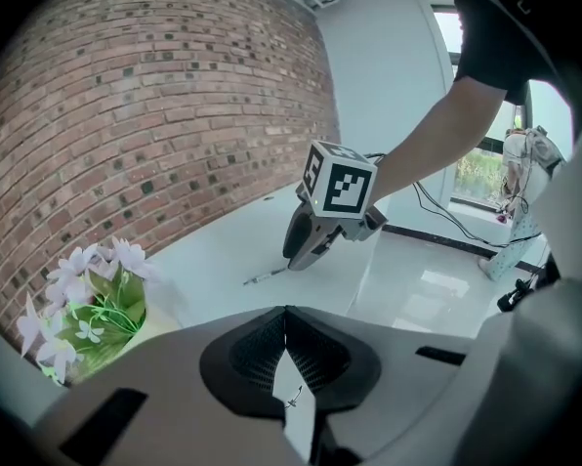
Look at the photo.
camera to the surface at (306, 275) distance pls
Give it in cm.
28.8 cm.
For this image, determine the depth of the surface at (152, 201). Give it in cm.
42.9 cm.
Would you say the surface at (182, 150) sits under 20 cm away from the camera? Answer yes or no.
No.
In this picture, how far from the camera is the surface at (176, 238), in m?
0.528 m.
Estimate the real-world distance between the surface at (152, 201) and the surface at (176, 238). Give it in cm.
17.9 cm.
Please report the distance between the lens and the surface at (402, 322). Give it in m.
0.749 m.
